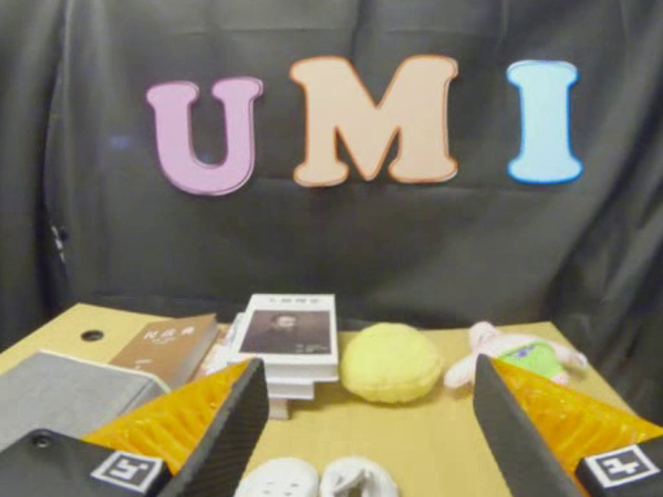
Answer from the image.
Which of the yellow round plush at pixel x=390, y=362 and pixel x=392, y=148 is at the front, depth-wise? the yellow round plush at pixel x=390, y=362
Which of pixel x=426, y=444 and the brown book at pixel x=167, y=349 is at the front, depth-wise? pixel x=426, y=444
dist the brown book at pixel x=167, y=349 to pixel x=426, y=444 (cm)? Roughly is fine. approx. 46 centimetres
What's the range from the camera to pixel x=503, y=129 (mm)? approx. 851 millimetres
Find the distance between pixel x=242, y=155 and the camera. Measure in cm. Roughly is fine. approx. 96 centimetres
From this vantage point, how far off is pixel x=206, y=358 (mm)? approx. 729 millimetres
